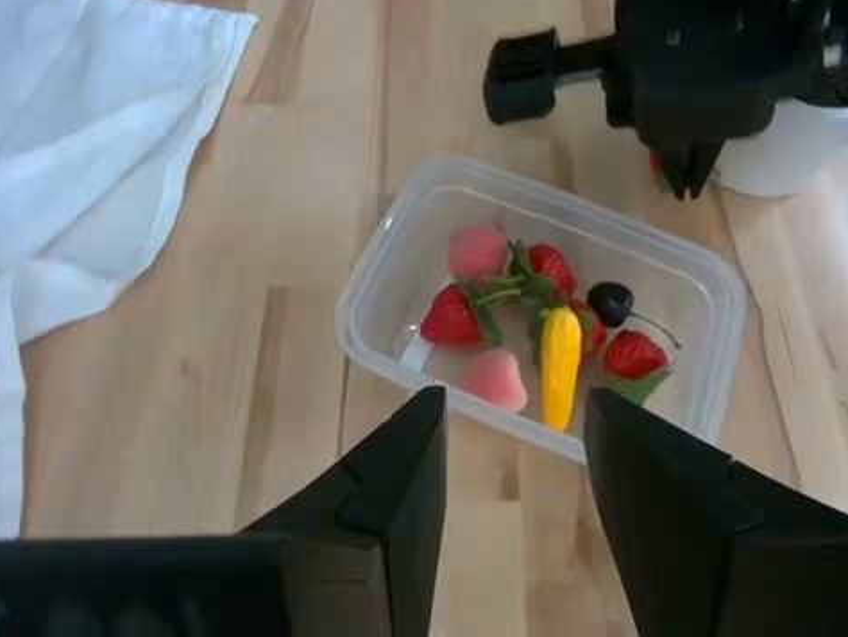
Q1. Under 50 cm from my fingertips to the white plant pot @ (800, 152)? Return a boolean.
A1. True

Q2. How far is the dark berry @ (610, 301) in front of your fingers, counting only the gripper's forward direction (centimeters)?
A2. 19.3 cm.

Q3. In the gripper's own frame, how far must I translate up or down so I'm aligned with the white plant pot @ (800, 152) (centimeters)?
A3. 2.4 cm up.

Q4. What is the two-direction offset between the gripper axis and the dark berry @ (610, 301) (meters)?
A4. 0.060 m to the right, 0.046 m down.

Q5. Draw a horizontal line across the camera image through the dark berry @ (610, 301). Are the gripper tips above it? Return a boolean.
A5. False.

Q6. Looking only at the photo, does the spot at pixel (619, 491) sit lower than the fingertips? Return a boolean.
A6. True.

